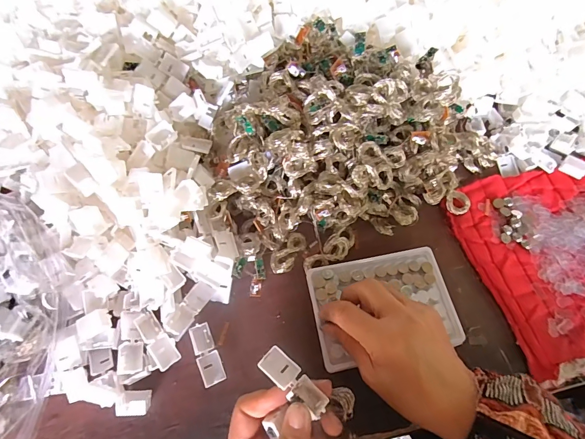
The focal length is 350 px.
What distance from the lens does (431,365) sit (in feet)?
0.820

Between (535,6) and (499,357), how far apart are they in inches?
15.93

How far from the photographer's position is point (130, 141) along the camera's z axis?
1.143 feet

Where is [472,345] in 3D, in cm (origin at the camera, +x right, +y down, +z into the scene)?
(17.4, 12.1, 33.3)

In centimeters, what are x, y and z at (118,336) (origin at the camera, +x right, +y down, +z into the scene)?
(-15.9, 10.7, 32.3)

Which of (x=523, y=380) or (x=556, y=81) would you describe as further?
(x=556, y=81)

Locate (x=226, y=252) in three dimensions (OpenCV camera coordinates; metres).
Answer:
(-0.065, 0.032, 0.347)

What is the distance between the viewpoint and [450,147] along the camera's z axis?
0.364 metres

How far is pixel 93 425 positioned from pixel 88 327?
86mm

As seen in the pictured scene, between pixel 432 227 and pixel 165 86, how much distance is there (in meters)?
0.326

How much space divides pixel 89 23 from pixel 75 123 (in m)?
0.127

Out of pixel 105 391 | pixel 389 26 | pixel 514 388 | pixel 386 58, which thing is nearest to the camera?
pixel 514 388

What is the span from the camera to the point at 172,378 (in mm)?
327

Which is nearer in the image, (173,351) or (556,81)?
(173,351)

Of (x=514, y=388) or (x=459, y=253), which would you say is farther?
(x=459, y=253)

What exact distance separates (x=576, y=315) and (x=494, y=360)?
0.327ft

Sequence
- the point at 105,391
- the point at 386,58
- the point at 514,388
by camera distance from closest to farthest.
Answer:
1. the point at 514,388
2. the point at 105,391
3. the point at 386,58

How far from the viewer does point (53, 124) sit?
325mm

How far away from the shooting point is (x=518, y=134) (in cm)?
42.2

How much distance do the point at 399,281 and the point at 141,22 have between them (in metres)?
0.369

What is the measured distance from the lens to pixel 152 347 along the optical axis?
0.315 meters

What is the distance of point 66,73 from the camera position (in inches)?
12.62

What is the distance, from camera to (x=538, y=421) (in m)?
0.232
